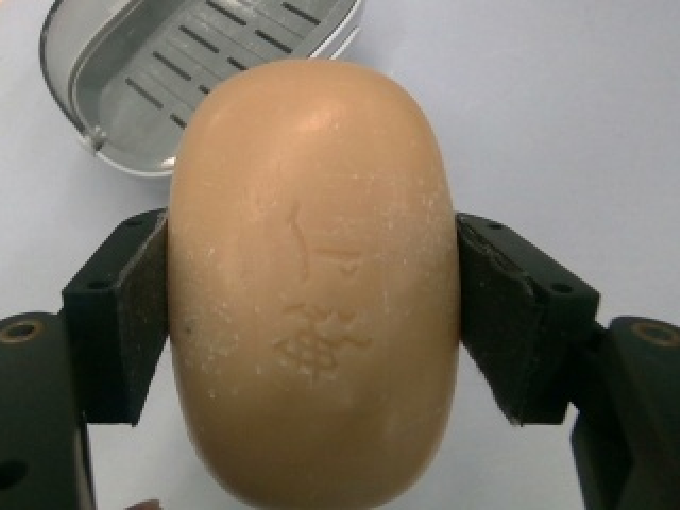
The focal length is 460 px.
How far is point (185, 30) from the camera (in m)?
0.20
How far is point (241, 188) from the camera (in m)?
0.08
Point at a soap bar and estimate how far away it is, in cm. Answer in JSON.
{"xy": [313, 260], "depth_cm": 7.7}
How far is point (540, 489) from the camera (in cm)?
19.0
